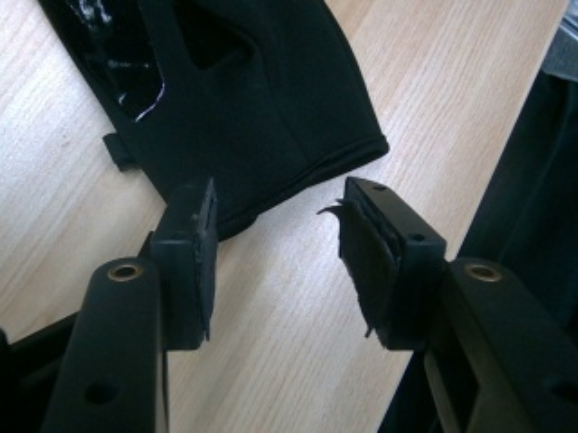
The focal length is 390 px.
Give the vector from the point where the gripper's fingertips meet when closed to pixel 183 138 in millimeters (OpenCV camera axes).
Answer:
(-30, -22, 20)

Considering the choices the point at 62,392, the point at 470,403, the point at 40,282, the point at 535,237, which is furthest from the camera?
the point at 535,237

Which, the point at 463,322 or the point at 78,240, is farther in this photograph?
the point at 78,240

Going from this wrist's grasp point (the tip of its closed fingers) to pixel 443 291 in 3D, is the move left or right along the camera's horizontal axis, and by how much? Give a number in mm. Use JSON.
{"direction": "right", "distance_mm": 35}

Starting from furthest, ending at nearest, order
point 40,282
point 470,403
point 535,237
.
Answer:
point 535,237, point 40,282, point 470,403

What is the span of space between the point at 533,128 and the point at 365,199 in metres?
0.17

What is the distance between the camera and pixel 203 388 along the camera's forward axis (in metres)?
0.14

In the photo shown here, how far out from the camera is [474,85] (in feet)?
0.59

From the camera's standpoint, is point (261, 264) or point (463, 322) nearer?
point (463, 322)

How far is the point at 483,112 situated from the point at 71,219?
0.17 m

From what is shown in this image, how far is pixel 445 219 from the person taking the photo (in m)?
0.17

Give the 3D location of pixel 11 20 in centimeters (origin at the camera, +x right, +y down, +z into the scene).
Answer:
(-10.1, -7.2, 13.3)

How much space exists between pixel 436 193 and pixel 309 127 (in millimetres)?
65

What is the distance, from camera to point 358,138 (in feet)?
0.48

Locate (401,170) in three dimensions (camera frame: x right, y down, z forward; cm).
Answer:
(4.6, -1.9, 16.7)

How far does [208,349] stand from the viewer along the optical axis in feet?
0.45

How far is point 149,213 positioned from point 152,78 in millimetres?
47

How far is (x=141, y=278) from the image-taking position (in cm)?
7.0

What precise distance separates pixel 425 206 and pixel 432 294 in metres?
0.09

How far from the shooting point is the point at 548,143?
22.3 centimetres

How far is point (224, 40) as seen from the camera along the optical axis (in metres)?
0.14

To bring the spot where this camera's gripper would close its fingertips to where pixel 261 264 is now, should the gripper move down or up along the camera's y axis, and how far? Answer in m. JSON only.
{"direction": "down", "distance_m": 0.023}

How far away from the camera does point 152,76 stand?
0.13m

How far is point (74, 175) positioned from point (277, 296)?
86 mm

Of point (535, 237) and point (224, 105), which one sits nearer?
point (224, 105)

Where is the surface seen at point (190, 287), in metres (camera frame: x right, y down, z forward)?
(-0.020, 0.015, 0.079)

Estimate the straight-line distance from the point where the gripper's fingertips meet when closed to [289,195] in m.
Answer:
0.03
